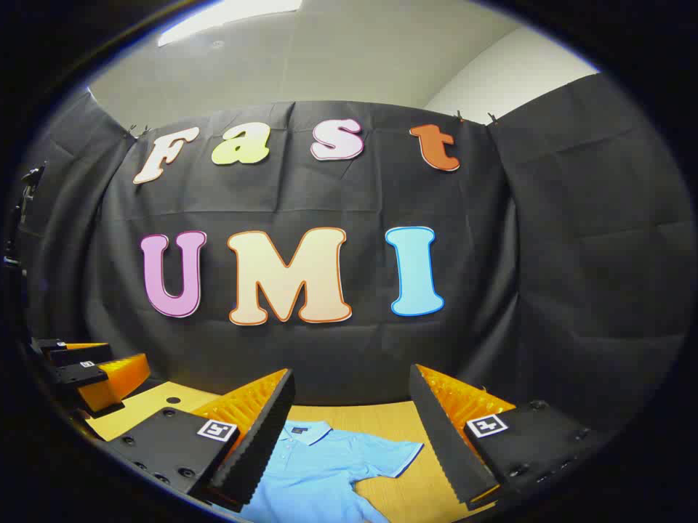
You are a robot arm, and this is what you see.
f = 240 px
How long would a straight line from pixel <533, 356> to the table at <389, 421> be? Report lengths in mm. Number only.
614
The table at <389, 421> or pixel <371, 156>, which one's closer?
table at <389, 421>
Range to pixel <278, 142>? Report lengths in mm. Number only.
721
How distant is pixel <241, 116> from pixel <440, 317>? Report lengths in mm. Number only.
1151
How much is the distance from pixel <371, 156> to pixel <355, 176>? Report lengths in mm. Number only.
130
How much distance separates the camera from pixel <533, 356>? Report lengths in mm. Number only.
606
